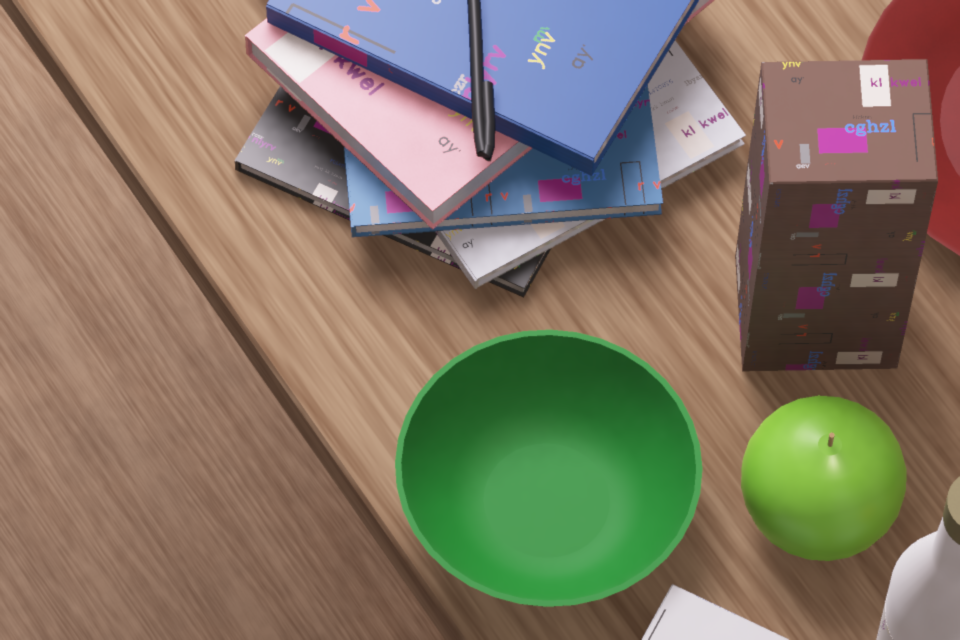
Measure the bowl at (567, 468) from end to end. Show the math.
True size: about 14.6 cm
Endpoints: (395, 468), (702, 468)
Apparent size = 702 - 395 = 307 px
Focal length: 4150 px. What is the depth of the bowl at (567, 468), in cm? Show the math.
Depth = focal length * true size / apparent size = 4150 * 14.6 / 307 = 197.4 cm
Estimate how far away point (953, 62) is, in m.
2.120
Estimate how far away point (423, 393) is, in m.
1.987
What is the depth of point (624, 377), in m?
2.004
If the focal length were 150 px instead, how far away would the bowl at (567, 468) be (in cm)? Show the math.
Depth = focal length * true size / apparent size = 150 * 14.6 / 307 = 7.1 cm
